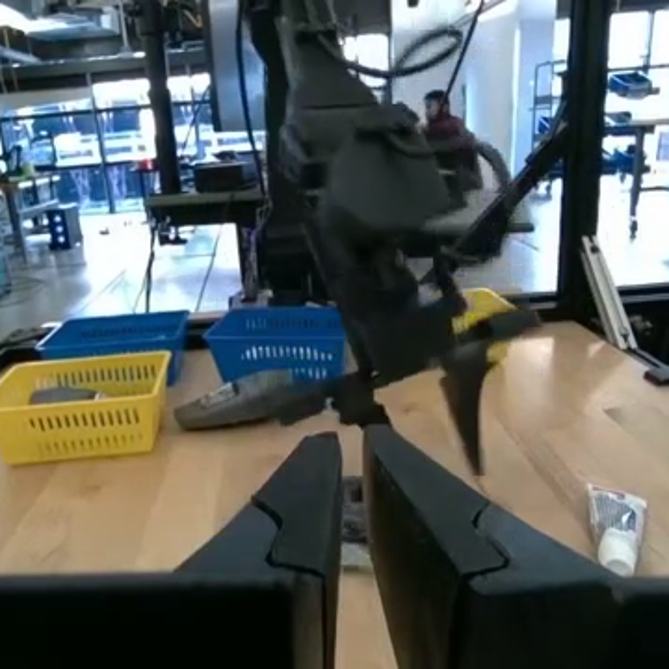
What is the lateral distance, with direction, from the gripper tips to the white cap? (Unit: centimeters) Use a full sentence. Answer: The horizontal offset in the image from the tool tip to the white cap is 17.0cm to the right.
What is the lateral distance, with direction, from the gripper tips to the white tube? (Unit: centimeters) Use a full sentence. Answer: The horizontal offset in the image from the tool tip to the white tube is 19.5cm to the right.
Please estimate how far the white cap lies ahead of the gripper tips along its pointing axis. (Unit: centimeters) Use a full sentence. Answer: In the pointing direction, the distance still to close between the jaws and the white cap is 17.6cm.
